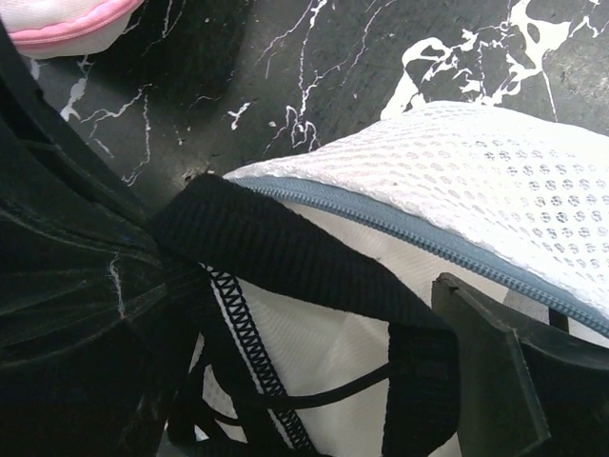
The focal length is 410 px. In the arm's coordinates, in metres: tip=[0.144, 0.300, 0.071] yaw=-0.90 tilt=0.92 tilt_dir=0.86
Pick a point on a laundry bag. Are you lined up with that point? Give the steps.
Laundry bag: pixel (55, 28)
Where the gripper would land if it went straight down: (315, 281)
Gap right in the picture ~ -0.103 m
Gap up in the picture ~ 0.098 m
Picture right, in the arm's axes = (cos(yaw), sin(yaw)) = (cos(-0.90), sin(-0.90)) = (0.622, -0.783)
Picture up, in the arm's axes = (-sin(yaw), cos(yaw)) = (0.783, 0.622)
Move = gap right * picture right + gap up * picture up = -0.103 * (0.622, -0.783) + 0.098 * (0.783, 0.622) = (0.013, 0.142) m
Goal = tip + move = (0.144, 0.300) + (0.013, 0.142) = (0.157, 0.442) m
Distance to move = sqrt(0.013**2 + 0.142**2) = 0.143 m
Lined up (within 0.02 m)? 0.143 >= 0.02, so no
